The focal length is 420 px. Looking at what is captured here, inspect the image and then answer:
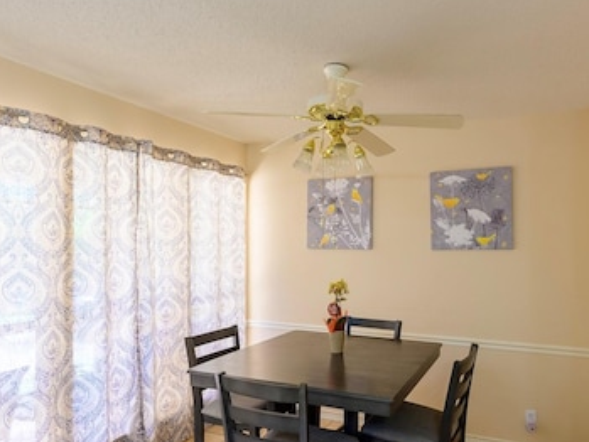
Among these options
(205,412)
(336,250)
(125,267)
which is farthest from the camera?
(336,250)

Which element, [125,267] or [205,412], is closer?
[205,412]

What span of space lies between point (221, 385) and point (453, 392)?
3.25 feet

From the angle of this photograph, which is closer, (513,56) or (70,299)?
(513,56)

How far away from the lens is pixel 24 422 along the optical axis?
2.41m

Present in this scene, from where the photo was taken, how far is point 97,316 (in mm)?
2773

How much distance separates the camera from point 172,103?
3110 millimetres

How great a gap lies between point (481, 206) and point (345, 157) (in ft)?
4.62

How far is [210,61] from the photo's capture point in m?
2.36

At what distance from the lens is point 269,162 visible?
13.1 ft

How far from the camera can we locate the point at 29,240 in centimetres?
249

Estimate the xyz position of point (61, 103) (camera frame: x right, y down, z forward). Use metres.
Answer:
(-1.31, -0.67, 2.75)

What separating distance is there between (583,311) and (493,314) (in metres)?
0.60

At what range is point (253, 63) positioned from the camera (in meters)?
2.32

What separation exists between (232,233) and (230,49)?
1.93 metres

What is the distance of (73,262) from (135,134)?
3.26 feet

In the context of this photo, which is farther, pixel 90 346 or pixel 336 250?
pixel 336 250

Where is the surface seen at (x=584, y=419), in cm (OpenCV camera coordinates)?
(200, 137, 249)

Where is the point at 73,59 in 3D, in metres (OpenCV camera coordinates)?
(-1.12, -0.83, 2.49)

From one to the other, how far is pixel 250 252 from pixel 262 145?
1001mm

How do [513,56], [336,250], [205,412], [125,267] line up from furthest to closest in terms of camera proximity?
1. [336,250]
2. [125,267]
3. [205,412]
4. [513,56]

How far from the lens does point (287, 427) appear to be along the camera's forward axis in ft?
5.13

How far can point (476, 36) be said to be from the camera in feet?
6.01
